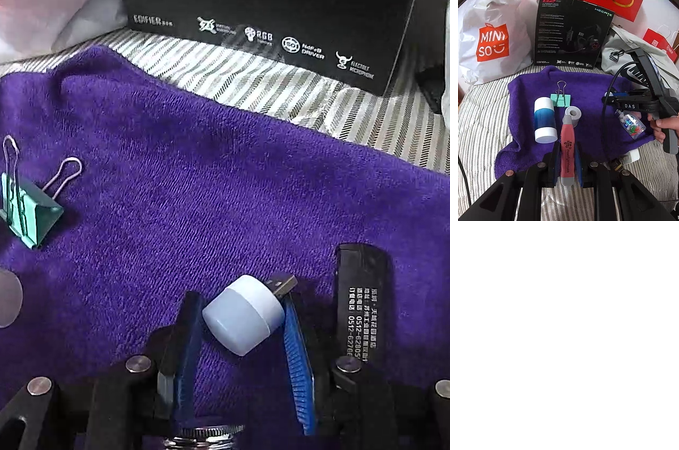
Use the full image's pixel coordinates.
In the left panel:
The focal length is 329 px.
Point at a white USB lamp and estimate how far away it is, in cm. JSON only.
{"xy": [245, 320], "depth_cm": 10.6}
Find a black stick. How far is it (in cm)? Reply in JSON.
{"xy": [360, 304], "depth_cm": 11.5}
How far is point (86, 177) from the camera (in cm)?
16.1
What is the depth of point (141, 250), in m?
0.141
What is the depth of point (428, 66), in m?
0.194
